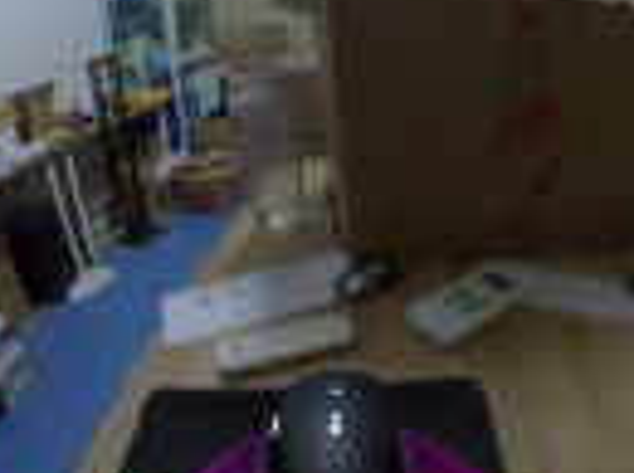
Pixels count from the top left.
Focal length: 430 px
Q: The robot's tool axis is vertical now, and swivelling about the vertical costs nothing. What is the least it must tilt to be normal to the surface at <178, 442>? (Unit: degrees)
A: 1
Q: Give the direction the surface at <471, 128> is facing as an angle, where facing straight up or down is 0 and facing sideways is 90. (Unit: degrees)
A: 90
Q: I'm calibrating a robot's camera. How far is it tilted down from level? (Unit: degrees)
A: 25
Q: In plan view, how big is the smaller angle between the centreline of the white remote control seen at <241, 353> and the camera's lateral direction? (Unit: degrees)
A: 16
